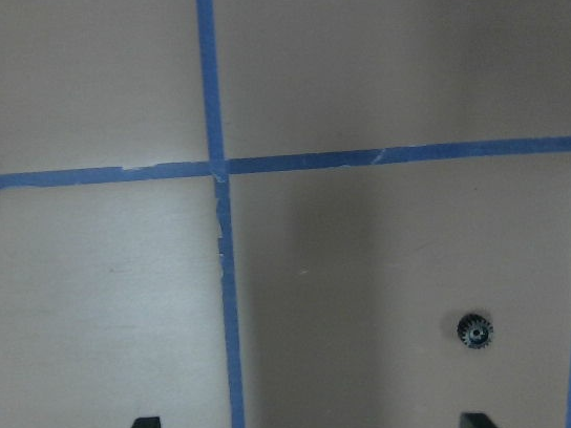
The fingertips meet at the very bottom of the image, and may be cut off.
Tell me the sideways offset of the small dark toothed bearing gear relative to the end effector. In inches, please. 5.0 to the right
What's the depth to the small dark toothed bearing gear? In inches, please. Just the number. 13.2
